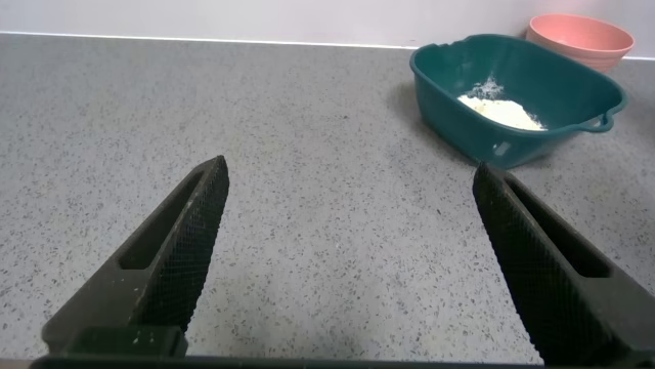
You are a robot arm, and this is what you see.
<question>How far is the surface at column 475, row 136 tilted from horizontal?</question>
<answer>72 deg</answer>
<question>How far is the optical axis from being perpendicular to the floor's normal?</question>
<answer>46 deg</answer>
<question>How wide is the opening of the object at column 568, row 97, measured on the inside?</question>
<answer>205 mm</answer>
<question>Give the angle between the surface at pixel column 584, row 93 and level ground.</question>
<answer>74 deg</answer>
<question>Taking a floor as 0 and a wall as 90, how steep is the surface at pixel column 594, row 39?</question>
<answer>69 deg</answer>
